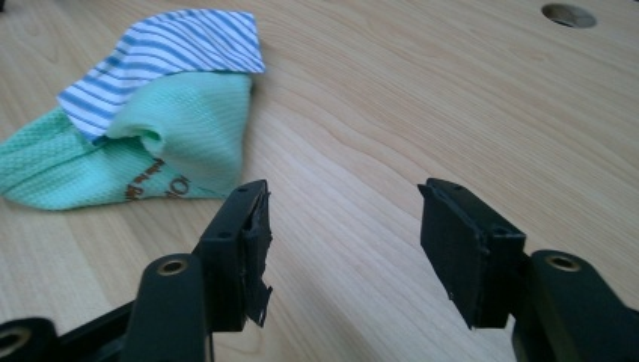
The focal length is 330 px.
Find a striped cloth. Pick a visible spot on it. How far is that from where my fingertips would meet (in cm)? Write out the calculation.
Where the fingertips would meet: at (344, 206), depth ~ 11.2 cm
Striped cloth: at (184, 41), depth ~ 19.4 cm
Ahead = object depth - fingertip depth = 19.4 - 11.2 = 8.2 cm
Right of the fingertips ~ -8.9 cm
Down from the fingertips ~ -9.2 cm
Straight-line distance = sqrt(ahead**2 + right**2 + down**2) = sqrt(8.2**2 + (-8.9)**2 + (-9.2)**2) = 15.2 cm
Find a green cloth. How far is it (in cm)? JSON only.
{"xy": [169, 153], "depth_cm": 15.6}
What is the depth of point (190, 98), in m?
0.166
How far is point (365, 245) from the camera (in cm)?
16.4
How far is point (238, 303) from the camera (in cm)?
7.2
